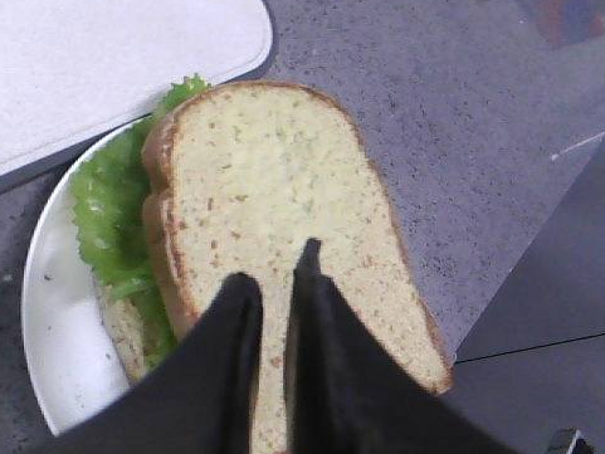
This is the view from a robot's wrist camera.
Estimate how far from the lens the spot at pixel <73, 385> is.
About 23.3 cm.
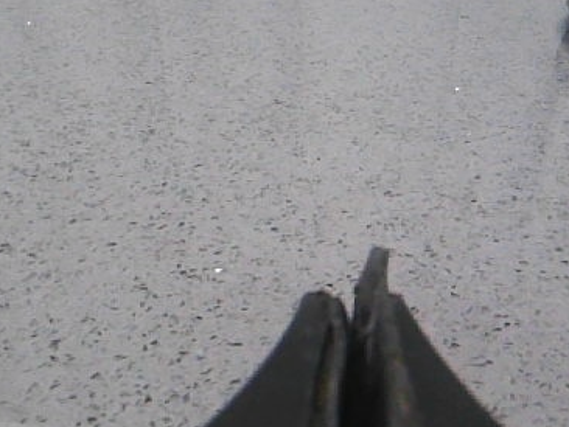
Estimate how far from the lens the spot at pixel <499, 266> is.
About 25.1 cm.
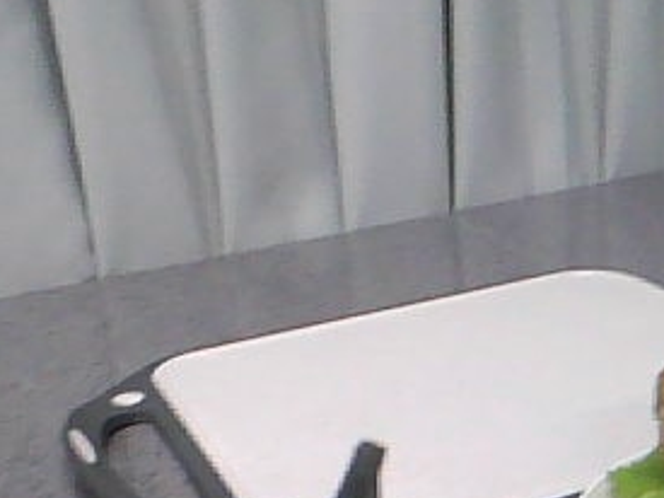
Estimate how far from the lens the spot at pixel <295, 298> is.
About 75.1 cm.
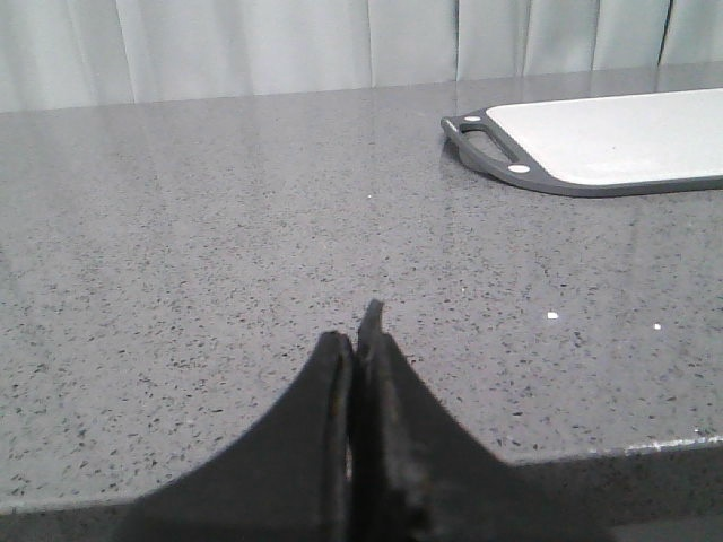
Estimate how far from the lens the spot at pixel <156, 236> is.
About 36.0 cm.
